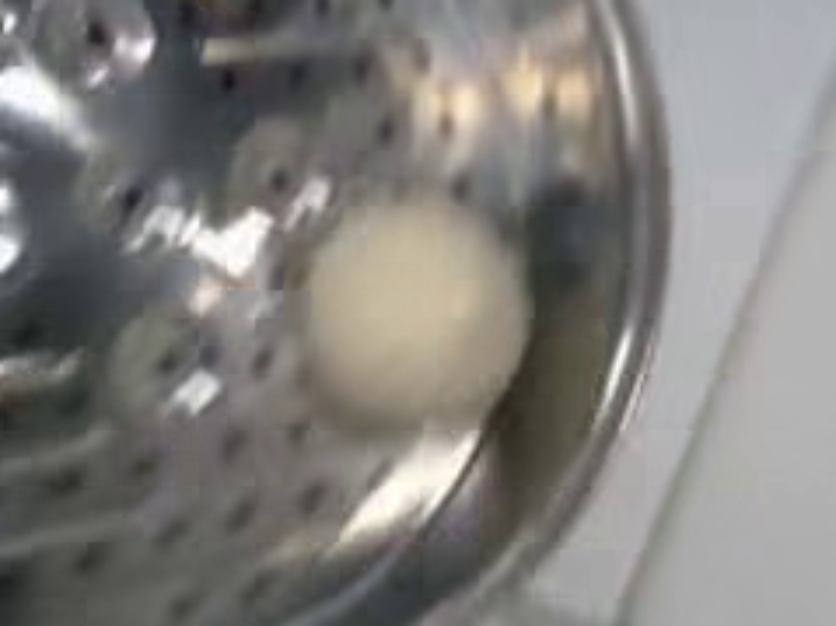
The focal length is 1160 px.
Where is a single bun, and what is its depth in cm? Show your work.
Position in the image: (418, 309)
Edges: (418, 194), (418, 428)
Apparent size = 428 − 194 = 234 px
Actual size ≈ 7.2 cm
Depth = focal length × actual size / apparent size = 1160 × 7.2 / 234 = 35.7 cm
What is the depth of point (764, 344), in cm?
61.5
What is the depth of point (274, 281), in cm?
37.5
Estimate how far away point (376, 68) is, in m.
0.393
